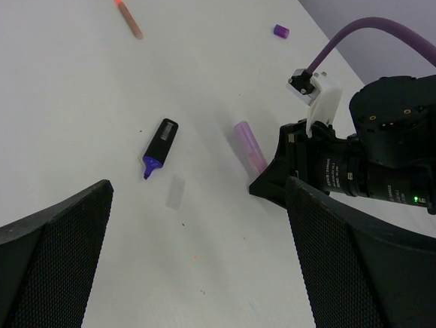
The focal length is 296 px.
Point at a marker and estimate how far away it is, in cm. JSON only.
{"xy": [159, 143], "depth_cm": 38.4}
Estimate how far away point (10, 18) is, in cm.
41.6
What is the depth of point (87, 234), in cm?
11.8
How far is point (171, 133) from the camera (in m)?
0.403
